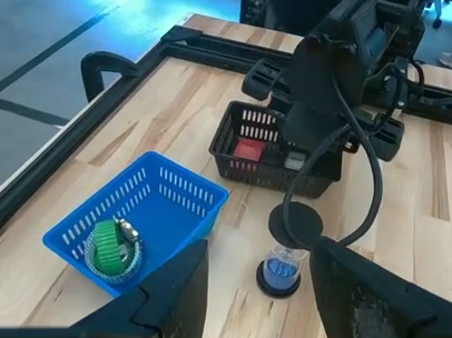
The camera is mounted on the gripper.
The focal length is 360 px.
<question>Current distance from fingertips to the black basket at (248, 122) in centimetres?</question>
<answer>Roughly 41.0 cm</answer>
<question>Tell me the distance from the viewpoint to the blue basket at (157, 195). In centimetres, please.</question>
<answer>Roughly 43.7 cm</answer>
<question>Could you tell me how far to the left or right the blue basket at (157, 195) is from the fingers in centimetres?</question>
<answer>Left 10.0 cm</answer>
